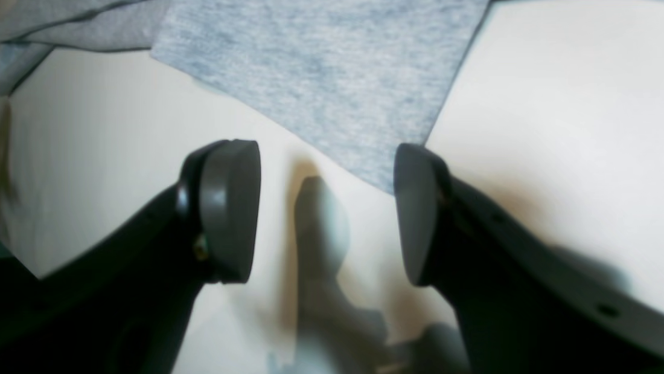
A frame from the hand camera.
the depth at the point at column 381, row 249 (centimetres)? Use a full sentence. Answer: From where the picture was taken, the point at column 381, row 249 is about 13.0cm away.
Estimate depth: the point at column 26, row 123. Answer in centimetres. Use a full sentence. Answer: The estimated depth of the point at column 26, row 123 from the camera is 36.1cm.
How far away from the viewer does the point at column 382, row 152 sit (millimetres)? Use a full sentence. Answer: The point at column 382, row 152 appears at a camera distance of 130mm.
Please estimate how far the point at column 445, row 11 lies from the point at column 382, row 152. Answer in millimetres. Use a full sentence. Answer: The segment joining the point at column 445, row 11 and the point at column 382, row 152 has a length of 53mm.
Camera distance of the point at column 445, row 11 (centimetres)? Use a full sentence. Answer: The z-distance from the camera to the point at column 445, row 11 is 11.7cm.
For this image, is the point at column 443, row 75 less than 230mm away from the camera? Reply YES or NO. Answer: YES
